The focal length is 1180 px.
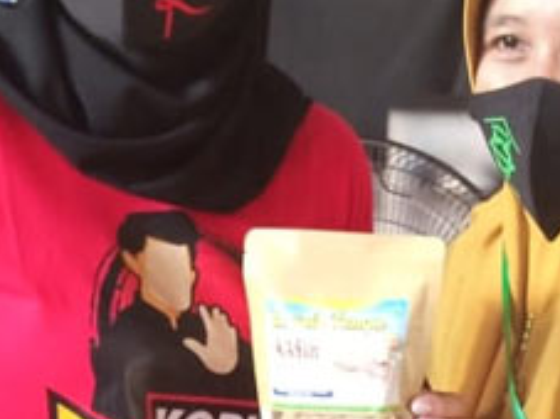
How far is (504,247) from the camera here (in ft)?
3.83

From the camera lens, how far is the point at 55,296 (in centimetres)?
100

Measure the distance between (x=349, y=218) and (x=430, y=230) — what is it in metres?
1.64

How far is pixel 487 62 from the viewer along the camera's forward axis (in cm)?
110

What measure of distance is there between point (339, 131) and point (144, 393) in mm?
371

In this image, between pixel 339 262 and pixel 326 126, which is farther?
pixel 326 126

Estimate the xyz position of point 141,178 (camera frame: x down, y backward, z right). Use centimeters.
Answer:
(-3, -106, -12)

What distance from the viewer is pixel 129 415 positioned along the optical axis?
1.01 meters

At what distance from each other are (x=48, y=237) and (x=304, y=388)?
0.26m

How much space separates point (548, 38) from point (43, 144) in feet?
1.51

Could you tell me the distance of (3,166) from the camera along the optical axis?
3.33 ft

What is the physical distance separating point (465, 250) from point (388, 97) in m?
1.97

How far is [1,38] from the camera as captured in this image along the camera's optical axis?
1.07 meters

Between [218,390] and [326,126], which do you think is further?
[326,126]

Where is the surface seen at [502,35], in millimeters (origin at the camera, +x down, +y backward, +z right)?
(-165, -1094, 210)

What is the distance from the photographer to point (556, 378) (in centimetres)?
107

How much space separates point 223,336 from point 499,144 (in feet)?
1.00

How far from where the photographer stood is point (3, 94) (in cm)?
103

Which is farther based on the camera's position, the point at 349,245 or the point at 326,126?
the point at 326,126

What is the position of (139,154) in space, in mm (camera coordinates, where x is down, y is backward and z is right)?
(-49, -1048, -122)

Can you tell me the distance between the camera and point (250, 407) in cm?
106
